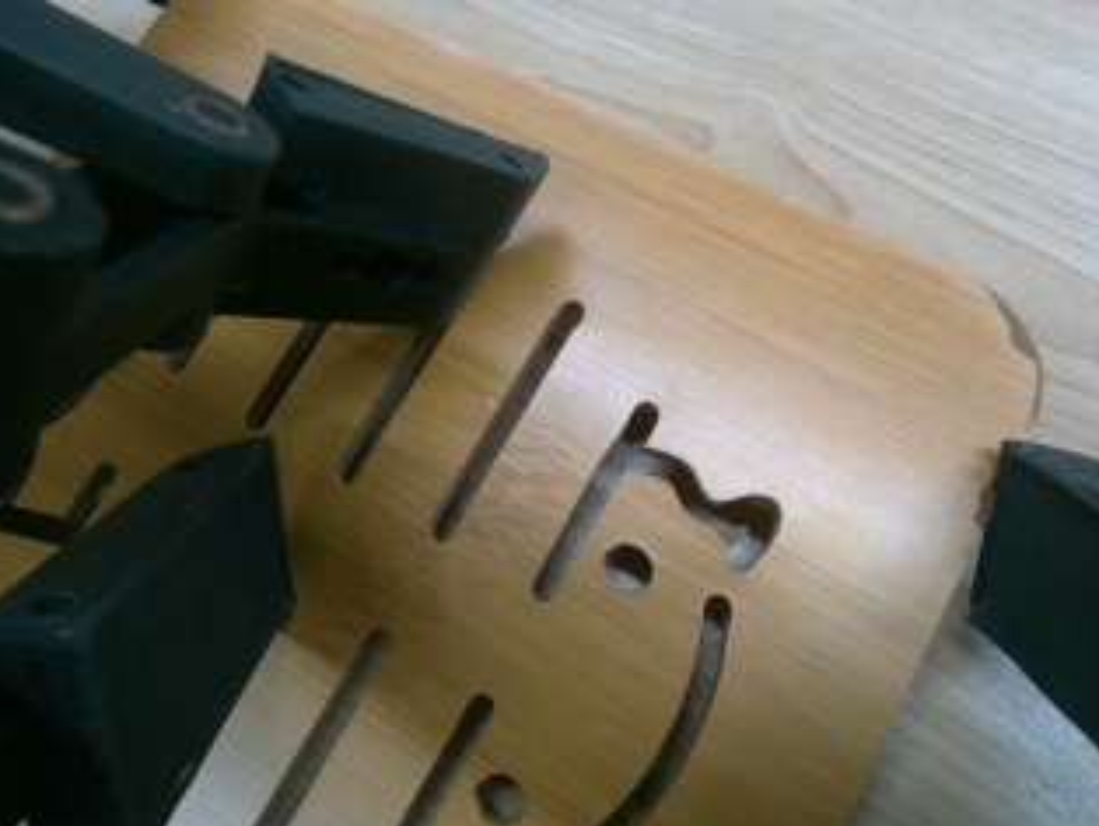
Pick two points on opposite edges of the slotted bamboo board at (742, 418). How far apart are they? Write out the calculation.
True size ≈ 8.8 cm
Endpoints: (278, 418), (1027, 418)
Apparent size = 1027 - 278 = 749 px
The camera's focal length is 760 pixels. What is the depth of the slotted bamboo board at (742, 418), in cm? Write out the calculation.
Depth = focal length · true size / apparent size = 760 · 8.8 / 749 = 8.9 cm
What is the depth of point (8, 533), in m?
0.096
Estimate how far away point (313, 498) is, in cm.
9.1
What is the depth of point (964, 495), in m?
0.084
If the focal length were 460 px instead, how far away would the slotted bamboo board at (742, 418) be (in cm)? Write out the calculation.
Depth = focal length · true size / apparent size = 460 · 8.8 / 749 = 5.4 cm
